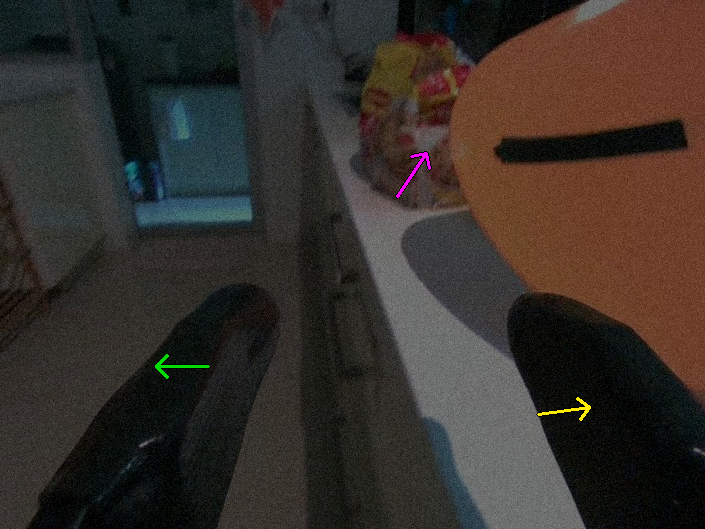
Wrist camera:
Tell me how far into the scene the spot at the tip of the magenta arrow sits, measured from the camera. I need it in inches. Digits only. 15.1
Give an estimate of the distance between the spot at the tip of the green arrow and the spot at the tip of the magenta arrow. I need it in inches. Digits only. 13.7
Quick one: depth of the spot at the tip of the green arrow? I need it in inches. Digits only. 2.6
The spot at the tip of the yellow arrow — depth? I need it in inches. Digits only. 2.8
